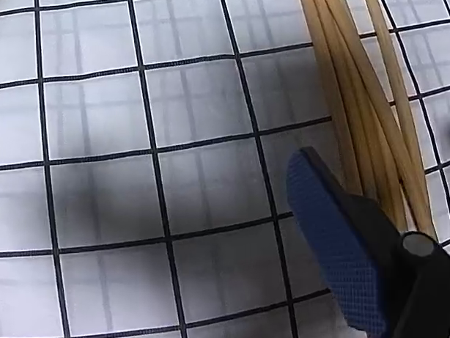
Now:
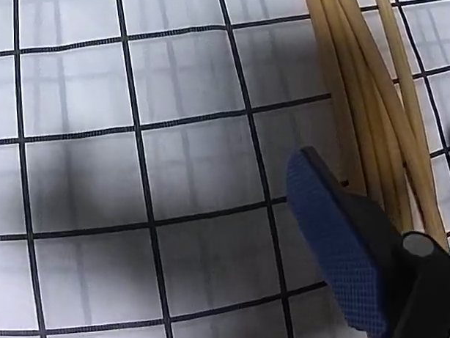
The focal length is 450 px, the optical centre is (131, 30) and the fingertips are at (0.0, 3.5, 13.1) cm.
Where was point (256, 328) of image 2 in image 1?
[265, 332]
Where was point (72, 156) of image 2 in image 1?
[94, 177]
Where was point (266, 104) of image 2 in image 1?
[273, 127]
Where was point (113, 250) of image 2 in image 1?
[132, 262]
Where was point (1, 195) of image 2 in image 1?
[28, 213]
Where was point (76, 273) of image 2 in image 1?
[98, 285]
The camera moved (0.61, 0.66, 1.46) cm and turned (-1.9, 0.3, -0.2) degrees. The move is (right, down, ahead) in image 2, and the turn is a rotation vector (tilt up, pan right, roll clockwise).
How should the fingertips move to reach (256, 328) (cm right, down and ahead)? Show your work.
In image 1: (265, 332)
Lens distortion: too large to triangulate
Depth by eye: about 14.0 cm
Right of the camera: about 4.8 cm
Down from the camera: about 11.4 cm
Offset = (right, down, depth) - fingertips = (4.8, 11.4, 14.0) - (0.0, 3.5, 13.1) = (4.8, 7.9, 0.9) cm
Between the fingers? no
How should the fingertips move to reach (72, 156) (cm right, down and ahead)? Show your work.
In image 1: (94, 177)
Lens distortion: small
With the camera's turn undone = (94, 177) rotated by (1.9, -0.3, 0.2) degrees = (92, 161)
Parallax in x = 92 - 72 = 20 px
Pixels from centre = 92 - 131 = -39 px
Depth = (focal length * move right - pixels from centre * move ahead) / parallax = (450 * 0.61 - (-39) * 1.46) / 20 = (274.5 - (-56.94)) / 20 = 331.44 / 20 = 16.6 cm
Right of the camera: about -2.2 cm
Down from the camera: about 4.8 cm
Offset = (right, down, depth) - fingertips = (-2.2, 4.8, 16.6) - (0.0, 3.5, 13.1) = (-2.2, 1.3, 3.5) cm
Between the fingers? no
